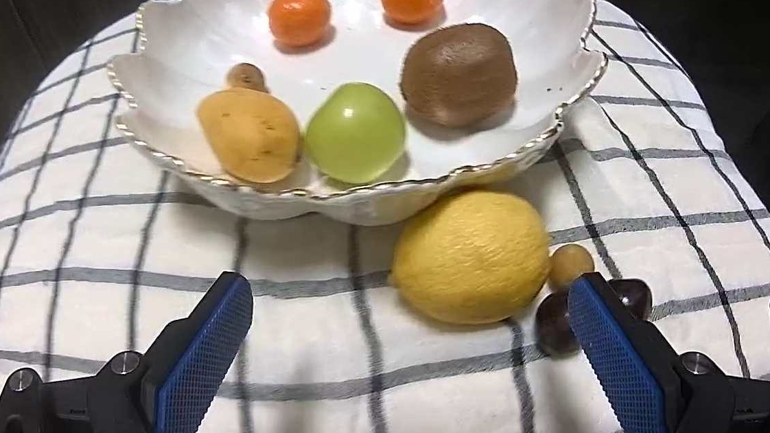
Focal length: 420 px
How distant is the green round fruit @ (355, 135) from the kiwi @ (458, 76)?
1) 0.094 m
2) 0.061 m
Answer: 2)
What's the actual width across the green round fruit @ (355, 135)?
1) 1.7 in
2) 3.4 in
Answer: 1)
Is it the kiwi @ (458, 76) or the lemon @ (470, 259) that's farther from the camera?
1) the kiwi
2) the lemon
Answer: 1)
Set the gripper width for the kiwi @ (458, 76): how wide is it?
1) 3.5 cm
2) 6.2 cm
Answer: 2)
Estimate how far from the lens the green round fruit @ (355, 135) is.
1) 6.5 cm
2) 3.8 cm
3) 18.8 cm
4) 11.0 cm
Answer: 3)
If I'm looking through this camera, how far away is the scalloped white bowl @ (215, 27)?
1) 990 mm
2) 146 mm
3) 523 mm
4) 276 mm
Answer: 4)
